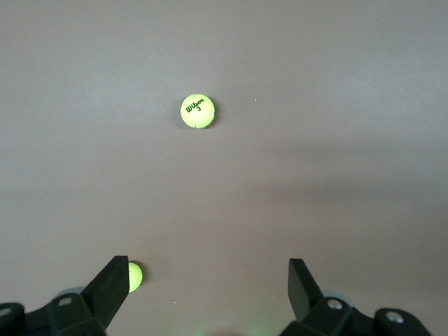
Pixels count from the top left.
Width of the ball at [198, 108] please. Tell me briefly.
6.7 centimetres wide.
